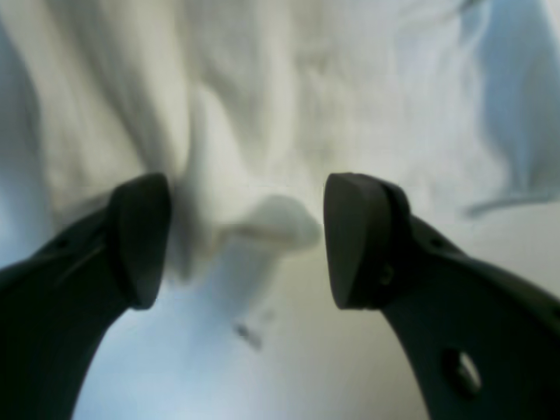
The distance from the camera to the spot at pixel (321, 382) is 14.1cm.
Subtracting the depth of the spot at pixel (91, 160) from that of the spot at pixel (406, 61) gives 4.1cm.
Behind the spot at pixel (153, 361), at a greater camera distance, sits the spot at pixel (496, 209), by 5.1cm.
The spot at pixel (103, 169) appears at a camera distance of 12.0cm.
